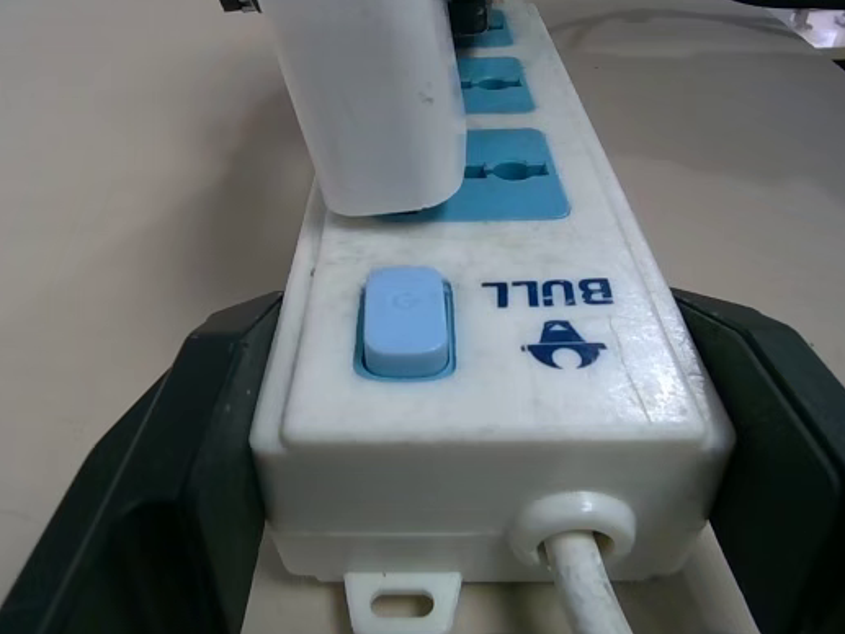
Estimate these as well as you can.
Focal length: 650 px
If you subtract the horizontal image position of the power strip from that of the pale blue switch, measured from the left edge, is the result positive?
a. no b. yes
a.
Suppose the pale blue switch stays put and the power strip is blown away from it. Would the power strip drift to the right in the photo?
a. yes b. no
a.
